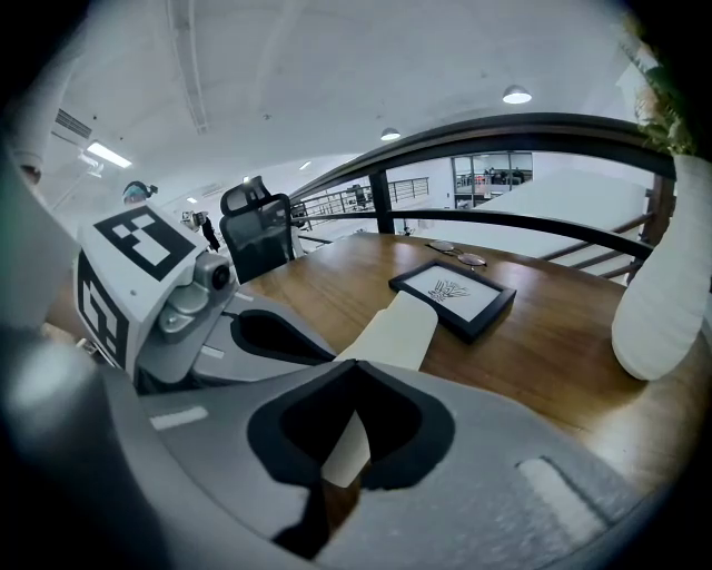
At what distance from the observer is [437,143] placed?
0.331 metres

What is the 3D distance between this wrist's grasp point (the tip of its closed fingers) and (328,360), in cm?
2.1

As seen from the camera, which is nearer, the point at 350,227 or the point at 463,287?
the point at 463,287

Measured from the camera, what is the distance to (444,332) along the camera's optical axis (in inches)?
6.55

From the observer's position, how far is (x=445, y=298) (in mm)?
198

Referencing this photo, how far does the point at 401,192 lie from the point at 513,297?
613.0 centimetres

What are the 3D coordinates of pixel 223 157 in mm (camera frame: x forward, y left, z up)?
(2435, 2753, 2506)

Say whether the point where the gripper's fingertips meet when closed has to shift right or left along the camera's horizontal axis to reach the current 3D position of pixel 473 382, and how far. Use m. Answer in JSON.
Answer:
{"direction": "right", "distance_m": 0.106}

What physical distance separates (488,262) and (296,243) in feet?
3.365

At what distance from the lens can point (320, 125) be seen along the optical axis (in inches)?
115.31

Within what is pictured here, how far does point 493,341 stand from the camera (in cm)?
13.8

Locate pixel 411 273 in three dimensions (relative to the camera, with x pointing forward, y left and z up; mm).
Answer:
(266, -88, 10)

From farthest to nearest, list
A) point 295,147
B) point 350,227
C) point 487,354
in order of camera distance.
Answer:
point 350,227, point 295,147, point 487,354

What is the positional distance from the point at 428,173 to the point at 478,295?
6.723m

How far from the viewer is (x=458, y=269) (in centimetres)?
24.6

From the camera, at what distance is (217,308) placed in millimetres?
96

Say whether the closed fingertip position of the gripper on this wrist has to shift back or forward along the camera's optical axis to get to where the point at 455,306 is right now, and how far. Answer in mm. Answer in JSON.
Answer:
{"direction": "forward", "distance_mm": 74}

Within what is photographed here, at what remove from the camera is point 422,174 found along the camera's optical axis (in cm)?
517.2

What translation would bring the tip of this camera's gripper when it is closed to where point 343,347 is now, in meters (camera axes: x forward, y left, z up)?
(0.076, 0.009, -0.025)

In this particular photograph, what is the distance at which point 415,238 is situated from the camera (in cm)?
44.3

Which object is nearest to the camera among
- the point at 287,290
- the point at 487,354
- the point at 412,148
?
the point at 487,354

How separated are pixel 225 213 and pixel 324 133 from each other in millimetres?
3787

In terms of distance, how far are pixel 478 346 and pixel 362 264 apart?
0.906 ft

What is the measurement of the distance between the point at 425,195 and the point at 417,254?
6362mm

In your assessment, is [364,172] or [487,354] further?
[364,172]

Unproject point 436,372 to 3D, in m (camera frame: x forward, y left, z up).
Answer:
(0.132, -0.072, -0.084)

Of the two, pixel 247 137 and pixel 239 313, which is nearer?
pixel 239 313
